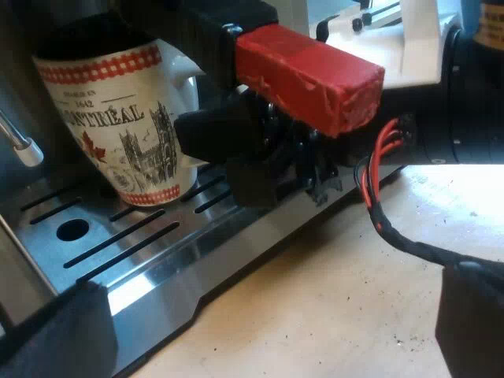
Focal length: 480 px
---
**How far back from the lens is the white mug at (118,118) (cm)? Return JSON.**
{"value_cm": 23.5}

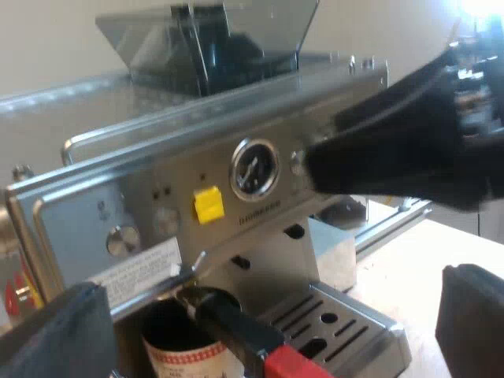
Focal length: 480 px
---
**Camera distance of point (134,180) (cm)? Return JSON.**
{"value_cm": 27.9}

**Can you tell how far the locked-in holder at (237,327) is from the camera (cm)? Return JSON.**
{"value_cm": 31.0}

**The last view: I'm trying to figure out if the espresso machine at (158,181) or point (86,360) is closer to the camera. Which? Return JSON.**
{"value": "point (86,360)"}

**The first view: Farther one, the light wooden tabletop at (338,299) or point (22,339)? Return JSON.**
{"value": "light wooden tabletop at (338,299)"}

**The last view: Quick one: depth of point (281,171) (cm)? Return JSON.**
{"value_cm": 35.9}

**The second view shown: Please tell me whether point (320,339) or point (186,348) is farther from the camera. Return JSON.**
{"value": "point (320,339)"}

